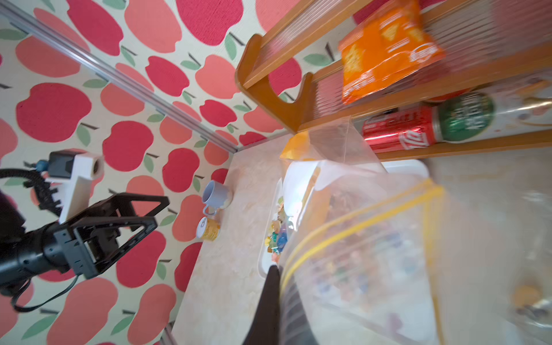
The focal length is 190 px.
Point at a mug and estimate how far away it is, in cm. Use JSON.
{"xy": [217, 194], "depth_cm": 74.5}
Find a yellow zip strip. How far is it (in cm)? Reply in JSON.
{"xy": [426, 183], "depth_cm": 32.6}
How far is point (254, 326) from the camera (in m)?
0.063
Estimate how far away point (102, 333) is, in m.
0.641
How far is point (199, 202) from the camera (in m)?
0.887
